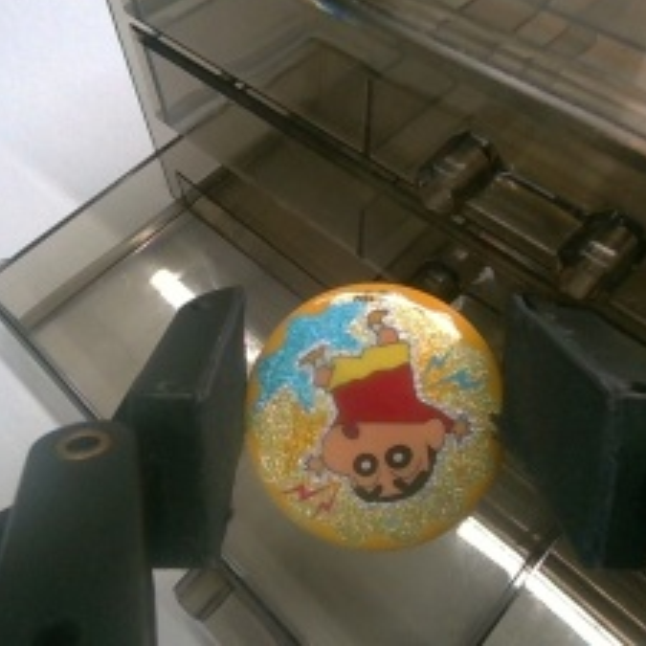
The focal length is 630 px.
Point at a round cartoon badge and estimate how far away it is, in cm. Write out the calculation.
Location: (374, 394)
Opposite edges: (374, 285), (374, 546)
Span in the image = 546 - 285 = 261 px
True span ≈ 3.6 cm
Distance = focal length * true span / span in the image = 630 * 3.6 / 261 = 8.7 cm
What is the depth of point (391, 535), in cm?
8.4
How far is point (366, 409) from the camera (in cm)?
8.6
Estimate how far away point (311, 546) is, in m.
0.150
